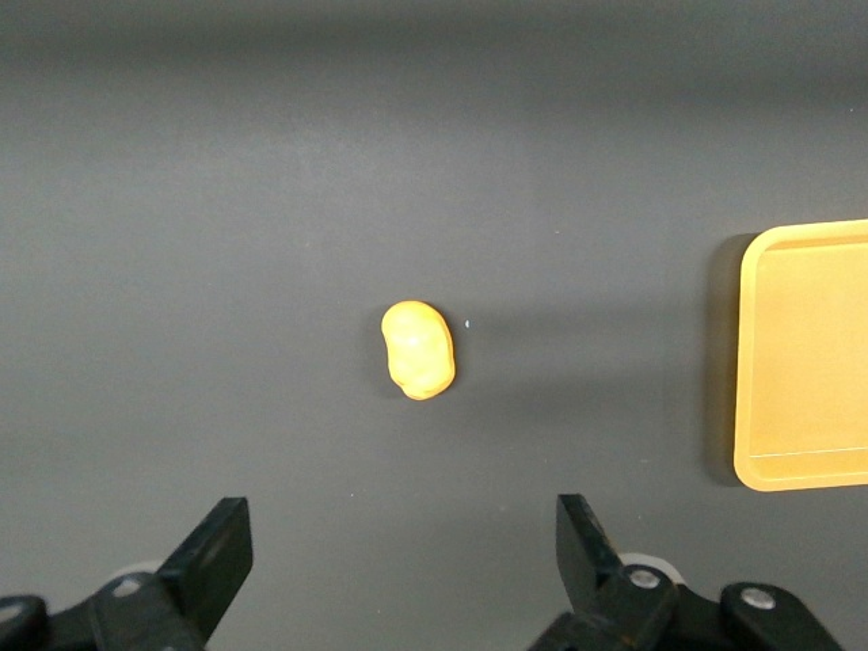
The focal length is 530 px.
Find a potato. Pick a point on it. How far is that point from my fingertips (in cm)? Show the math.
Where the fingertips would meet: pixel (405, 530), depth ≈ 16.4 cm
Potato: pixel (418, 350), depth ≈ 47.2 cm
Ahead = object depth - fingertip depth = 47.2 - 16.4 = 30.8 cm
Right of the fingertips ≈ -0.7 cm
Down from the fingertips ≈ -4.5 cm
Total distance = √(ahead² + right² + down²) = √(30.8² + (-0.7)² + (-4.5)²) = 31.1 cm
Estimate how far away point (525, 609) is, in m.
0.586
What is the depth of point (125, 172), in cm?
48.9
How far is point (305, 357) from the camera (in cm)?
52.7
